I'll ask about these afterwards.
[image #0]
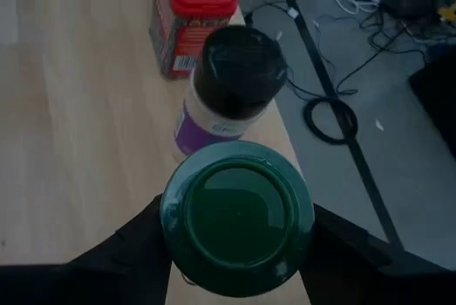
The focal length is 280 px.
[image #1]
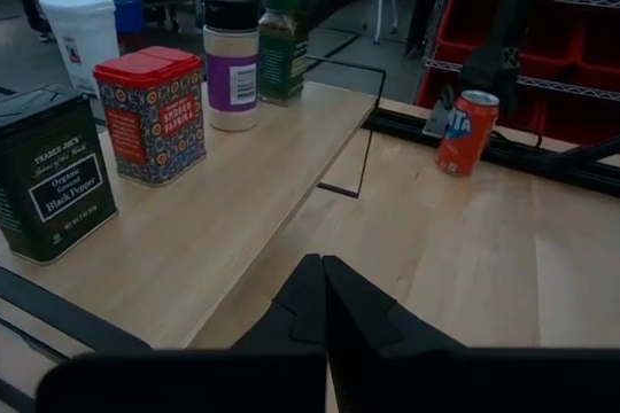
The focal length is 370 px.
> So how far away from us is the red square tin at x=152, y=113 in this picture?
0.241 m
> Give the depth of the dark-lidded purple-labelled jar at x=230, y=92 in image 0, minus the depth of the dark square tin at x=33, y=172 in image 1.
-0.043 m
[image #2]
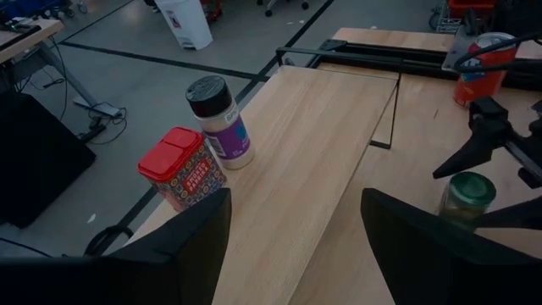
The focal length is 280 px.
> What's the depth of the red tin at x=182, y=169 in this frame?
0.274 m
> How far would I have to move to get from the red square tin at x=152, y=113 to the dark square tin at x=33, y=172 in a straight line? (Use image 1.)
0.082 m
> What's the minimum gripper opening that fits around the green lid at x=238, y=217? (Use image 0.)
0.043 m
